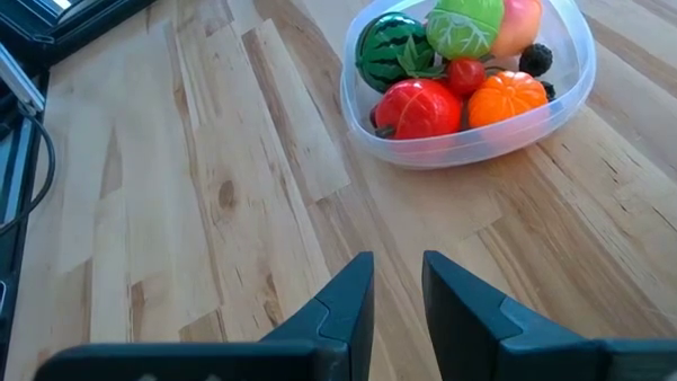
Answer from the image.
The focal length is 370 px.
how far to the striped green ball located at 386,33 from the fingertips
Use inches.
From the end effector fingertips to the striped green ball located at 386,33 it is 9.1 in.
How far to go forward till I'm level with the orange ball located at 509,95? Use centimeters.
Counting only the direction the gripper points, the orange ball located at 509,95 is ahead of the jaw tips by 16.7 cm.
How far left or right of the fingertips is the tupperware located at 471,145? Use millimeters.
Laterally, the tupperware located at 471,145 lies away from the gripper tips by 60 mm right.
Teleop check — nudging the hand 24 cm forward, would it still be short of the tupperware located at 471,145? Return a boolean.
False
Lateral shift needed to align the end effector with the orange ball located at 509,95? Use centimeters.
The horizontal offset in the image from the tool tip to the orange ball located at 509,95 is 8.9 cm right.
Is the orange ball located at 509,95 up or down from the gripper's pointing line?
For pointing at the orange ball located at 509,95, the required vertical shift in the gripper's own frame is up.
